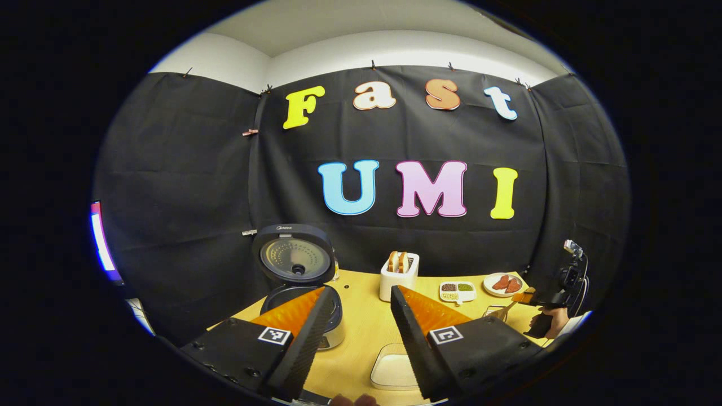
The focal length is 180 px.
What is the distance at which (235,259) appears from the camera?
852 millimetres

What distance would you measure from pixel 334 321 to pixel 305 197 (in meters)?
0.800

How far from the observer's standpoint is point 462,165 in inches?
31.07

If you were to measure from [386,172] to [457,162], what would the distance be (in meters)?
0.366

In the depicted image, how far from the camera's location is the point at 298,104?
3.118 feet

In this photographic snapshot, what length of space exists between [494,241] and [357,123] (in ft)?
3.421

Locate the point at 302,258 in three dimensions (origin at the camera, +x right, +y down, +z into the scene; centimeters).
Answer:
(-18.2, 17.0, 48.4)

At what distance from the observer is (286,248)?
1.492ft

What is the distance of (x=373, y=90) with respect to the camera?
848 mm

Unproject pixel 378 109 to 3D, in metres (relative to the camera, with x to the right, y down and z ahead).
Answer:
(0.071, -0.596, 0.858)

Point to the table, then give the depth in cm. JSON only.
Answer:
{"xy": [361, 333], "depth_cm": 44.0}

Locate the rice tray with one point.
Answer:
(392, 369)

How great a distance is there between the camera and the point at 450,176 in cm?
81.5

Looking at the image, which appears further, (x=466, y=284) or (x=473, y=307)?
(x=466, y=284)

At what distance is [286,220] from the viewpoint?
3.434 ft

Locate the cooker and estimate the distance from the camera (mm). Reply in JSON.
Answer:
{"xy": [296, 282], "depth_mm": 504}

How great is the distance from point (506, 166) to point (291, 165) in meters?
1.223

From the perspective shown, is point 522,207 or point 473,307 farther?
point 522,207

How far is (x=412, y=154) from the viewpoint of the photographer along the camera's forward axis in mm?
853

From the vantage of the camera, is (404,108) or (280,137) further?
(280,137)
